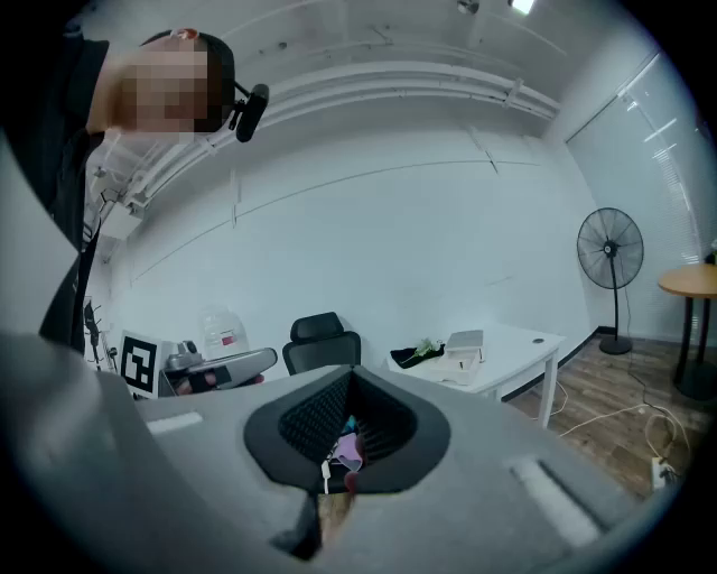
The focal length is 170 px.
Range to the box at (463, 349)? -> 71.9 cm
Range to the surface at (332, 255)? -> 118.7 cm
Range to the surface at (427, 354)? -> 92.3 cm
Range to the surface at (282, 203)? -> 124.6 cm
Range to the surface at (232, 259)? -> 125.0 cm
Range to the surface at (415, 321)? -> 111.8 cm
